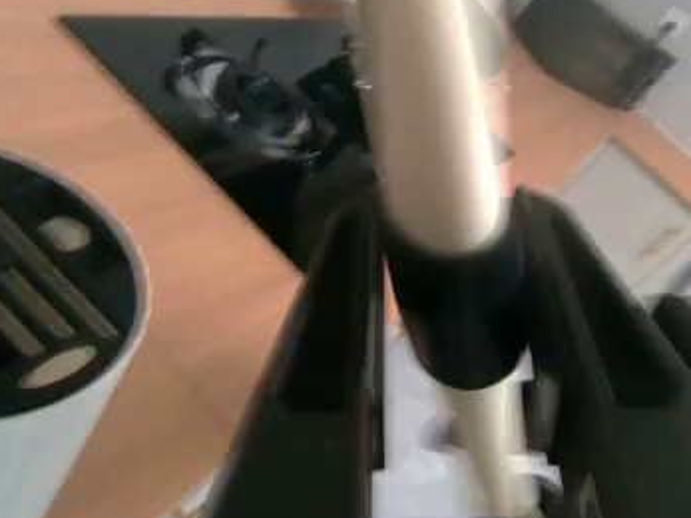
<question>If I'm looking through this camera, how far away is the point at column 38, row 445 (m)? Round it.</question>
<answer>0.22 m</answer>
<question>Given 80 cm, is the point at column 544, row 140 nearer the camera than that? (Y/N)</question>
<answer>N</answer>
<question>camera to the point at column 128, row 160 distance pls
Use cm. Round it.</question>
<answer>60 cm</answer>
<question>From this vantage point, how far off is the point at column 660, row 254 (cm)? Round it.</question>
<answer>138 cm</answer>
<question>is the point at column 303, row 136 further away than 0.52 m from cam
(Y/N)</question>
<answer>Y</answer>
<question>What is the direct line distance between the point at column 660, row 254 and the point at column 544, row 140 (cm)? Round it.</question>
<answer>41 cm</answer>
